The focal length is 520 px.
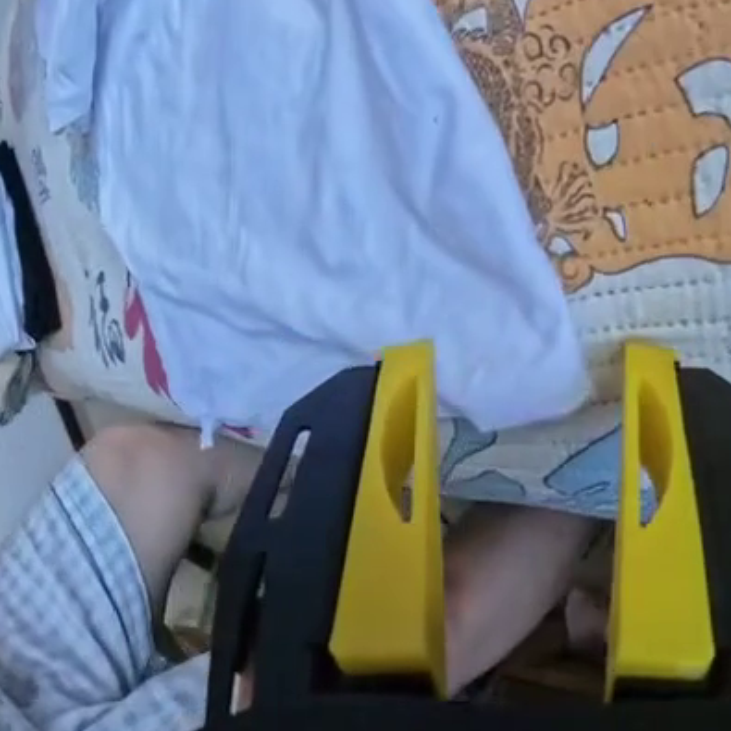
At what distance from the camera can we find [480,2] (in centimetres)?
13.1

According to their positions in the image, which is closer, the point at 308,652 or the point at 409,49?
the point at 308,652

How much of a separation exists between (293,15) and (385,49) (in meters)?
0.051

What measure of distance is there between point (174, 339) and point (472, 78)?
0.243 m

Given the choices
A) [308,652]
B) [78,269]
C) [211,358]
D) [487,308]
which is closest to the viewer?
[308,652]

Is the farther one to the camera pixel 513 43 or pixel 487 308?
pixel 487 308

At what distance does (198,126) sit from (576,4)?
18.7 centimetres

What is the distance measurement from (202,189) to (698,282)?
0.226 meters

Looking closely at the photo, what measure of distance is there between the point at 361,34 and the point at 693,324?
0.463 feet

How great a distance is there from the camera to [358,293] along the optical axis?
200 mm

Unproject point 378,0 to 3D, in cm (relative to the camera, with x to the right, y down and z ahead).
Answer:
(-0.3, -11.7, 14.8)

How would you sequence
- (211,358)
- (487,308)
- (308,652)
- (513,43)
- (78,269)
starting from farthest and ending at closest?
(78,269)
(211,358)
(487,308)
(513,43)
(308,652)

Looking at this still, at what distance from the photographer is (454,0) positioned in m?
0.136

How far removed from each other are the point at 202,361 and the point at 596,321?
23.8 cm

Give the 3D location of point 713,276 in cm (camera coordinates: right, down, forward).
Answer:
(8.8, -2.4, 11.2)

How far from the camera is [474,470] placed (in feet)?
0.662

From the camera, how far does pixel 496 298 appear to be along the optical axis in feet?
0.514

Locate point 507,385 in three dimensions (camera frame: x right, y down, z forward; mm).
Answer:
(45, 6, 161)

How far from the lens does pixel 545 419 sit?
16.0 centimetres

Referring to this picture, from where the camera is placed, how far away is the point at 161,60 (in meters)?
0.248

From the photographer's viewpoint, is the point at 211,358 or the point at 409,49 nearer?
the point at 409,49

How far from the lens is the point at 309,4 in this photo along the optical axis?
16.9 centimetres

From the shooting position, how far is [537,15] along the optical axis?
4.75 inches
